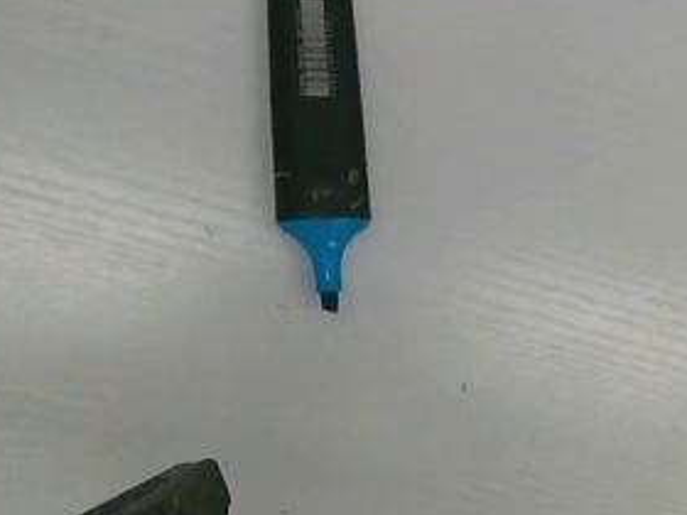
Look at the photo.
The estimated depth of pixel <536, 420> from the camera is 12 in.
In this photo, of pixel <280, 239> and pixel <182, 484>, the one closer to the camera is pixel <182, 484>.
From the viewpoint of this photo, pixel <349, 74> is 11 in away.
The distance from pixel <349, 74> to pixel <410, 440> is 4 in.
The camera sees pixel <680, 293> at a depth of 12 in.
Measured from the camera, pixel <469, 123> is 12 in away.
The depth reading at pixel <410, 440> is 12 in.
